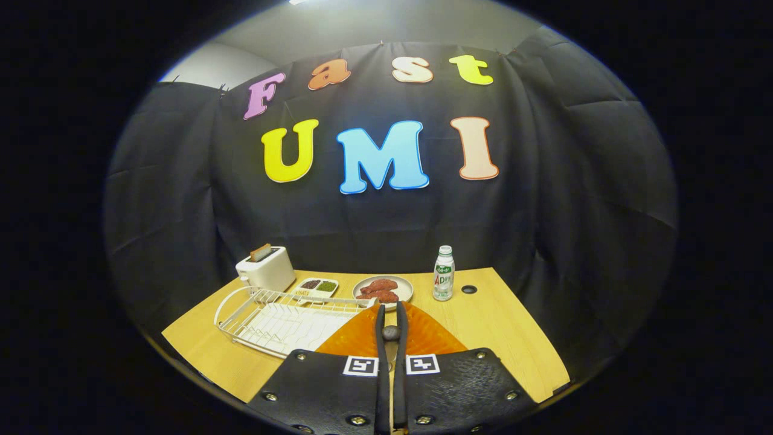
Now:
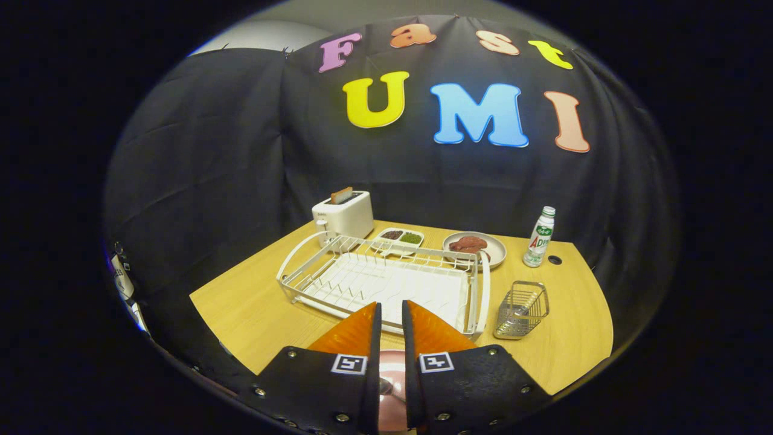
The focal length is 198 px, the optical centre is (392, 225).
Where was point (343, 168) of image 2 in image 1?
[264, 222]
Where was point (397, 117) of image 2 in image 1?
[306, 170]
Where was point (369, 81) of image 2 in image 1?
[284, 131]
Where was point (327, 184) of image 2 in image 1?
[252, 238]
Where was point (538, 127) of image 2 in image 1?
[442, 161]
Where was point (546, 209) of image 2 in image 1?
[442, 249]
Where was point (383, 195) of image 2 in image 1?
[301, 247]
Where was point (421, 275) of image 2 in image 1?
[329, 319]
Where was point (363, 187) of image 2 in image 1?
[281, 242]
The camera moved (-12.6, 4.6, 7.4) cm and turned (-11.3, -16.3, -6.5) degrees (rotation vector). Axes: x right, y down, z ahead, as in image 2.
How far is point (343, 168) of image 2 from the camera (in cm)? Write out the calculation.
Same point in image 1: (264, 222)
Lens distortion: too large to triangulate
Estimated depth ≈ 84.1 cm
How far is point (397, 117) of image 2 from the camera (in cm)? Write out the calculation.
Same point in image 1: (306, 170)
Lens distortion: too large to triangulate
Estimated depth ≈ 67.1 cm
